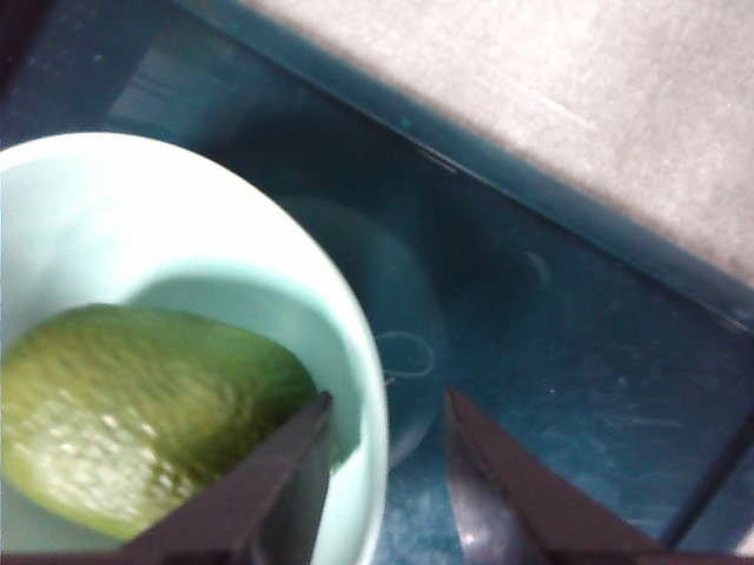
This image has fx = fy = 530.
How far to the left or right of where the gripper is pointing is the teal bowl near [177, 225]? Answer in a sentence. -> For the fingers to line up with the teal bowl, the hand should shift 0.053 meters to the left.
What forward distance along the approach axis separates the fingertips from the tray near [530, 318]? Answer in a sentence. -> The forward distance from the fingertips along the gripper's axis to the tray is 0.029 meters.
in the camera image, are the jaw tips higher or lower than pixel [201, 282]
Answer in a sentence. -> The jaw tips are lower in the camera image.
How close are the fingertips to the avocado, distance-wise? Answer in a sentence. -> The avocado lies roughly 0.056 meters from the fingertips.
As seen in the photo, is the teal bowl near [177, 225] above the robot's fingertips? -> Yes.
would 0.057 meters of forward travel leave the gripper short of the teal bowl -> No.
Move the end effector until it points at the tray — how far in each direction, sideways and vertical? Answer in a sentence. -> To aim the arm at the tray, jog it 0.039 meters to the right and 0.009 meters up.
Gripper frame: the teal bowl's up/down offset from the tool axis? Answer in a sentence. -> The TCP, moving up or down in the tool frame to center on the teal bowl, needs to go 0.037 meters up.
